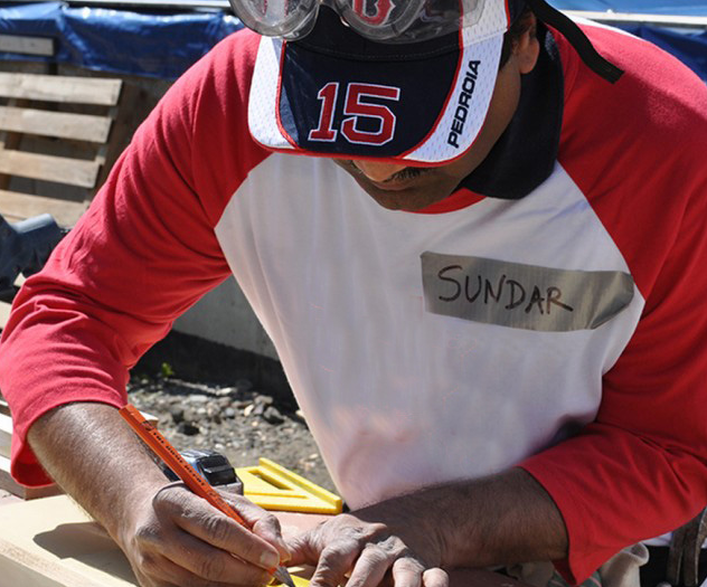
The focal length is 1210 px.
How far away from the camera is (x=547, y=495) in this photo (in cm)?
185

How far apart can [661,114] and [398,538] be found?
769 mm

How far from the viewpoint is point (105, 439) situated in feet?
6.21

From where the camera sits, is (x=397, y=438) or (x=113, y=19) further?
(x=113, y=19)

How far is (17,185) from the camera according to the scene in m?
7.51

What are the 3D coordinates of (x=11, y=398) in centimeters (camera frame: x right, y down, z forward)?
(-58, 18, 206)

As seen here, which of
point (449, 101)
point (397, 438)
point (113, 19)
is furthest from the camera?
point (113, 19)

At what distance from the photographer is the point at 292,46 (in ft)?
5.80

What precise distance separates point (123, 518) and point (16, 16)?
606 centimetres

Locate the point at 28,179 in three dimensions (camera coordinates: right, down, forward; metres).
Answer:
(-2.00, -0.70, 7.45)

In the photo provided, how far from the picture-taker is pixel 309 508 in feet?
7.20

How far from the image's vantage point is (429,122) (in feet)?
5.49

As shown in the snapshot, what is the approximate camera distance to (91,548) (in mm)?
1805

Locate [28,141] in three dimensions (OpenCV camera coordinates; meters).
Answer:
(-2.00, -0.93, 7.45)

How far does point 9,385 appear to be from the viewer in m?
2.08

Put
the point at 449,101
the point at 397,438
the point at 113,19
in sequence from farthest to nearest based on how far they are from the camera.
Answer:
the point at 113,19, the point at 397,438, the point at 449,101

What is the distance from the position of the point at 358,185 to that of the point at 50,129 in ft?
17.6

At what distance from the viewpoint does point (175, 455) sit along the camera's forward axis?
1.78 metres

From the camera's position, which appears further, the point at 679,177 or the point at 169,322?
the point at 169,322

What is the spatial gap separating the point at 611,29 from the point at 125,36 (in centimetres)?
481

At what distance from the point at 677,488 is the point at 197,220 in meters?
0.96

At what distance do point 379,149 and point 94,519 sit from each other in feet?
2.39
